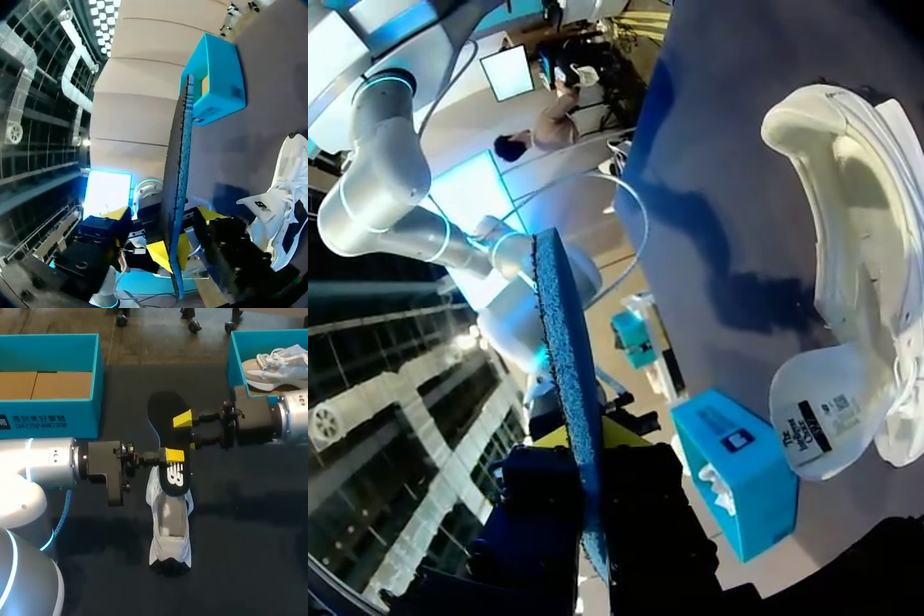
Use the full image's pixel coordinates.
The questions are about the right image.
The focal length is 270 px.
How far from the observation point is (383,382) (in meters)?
3.08

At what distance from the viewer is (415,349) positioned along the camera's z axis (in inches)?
160.37

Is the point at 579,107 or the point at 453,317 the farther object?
the point at 453,317

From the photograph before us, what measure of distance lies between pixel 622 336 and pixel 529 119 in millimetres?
2004

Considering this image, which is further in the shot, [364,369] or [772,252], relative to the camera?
[364,369]

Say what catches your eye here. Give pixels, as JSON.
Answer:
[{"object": "insole", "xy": [570, 398]}, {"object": "shoe", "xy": [865, 295]}]

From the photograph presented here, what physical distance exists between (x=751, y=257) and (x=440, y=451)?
17.797ft

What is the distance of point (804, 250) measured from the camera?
0.24 meters

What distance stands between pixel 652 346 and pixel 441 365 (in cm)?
478.2

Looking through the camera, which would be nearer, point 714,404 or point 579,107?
point 714,404

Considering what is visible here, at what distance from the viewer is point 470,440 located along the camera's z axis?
4.52 m

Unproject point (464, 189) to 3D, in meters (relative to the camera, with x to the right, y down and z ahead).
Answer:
(-0.955, -0.773, 1.421)

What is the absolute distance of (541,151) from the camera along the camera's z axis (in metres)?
1.68

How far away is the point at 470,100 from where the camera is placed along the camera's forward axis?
177.1cm

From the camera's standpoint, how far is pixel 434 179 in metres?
1.29

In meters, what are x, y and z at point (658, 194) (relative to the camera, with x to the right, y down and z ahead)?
(0.096, -0.246, 0.550)

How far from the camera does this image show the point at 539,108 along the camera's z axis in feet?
6.17

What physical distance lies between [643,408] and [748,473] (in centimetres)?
245.1
